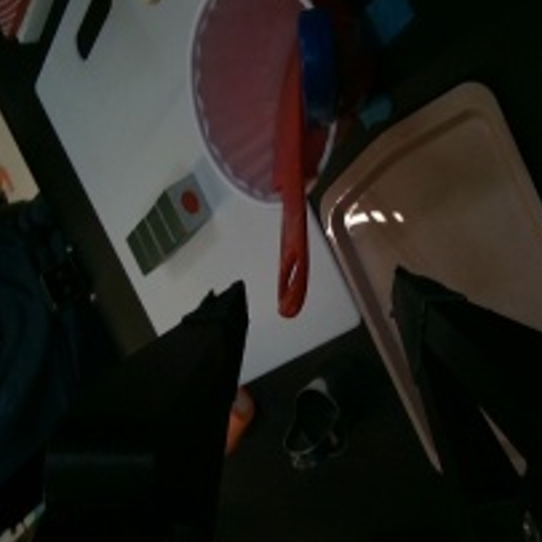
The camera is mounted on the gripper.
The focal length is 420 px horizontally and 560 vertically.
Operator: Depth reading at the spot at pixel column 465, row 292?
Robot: approx. 307 mm
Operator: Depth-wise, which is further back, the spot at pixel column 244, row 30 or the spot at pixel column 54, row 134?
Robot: the spot at pixel column 54, row 134
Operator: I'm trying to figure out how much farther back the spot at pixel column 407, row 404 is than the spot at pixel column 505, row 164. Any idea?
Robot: approx. 94 mm
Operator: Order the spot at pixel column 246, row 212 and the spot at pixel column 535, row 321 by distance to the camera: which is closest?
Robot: the spot at pixel column 535, row 321
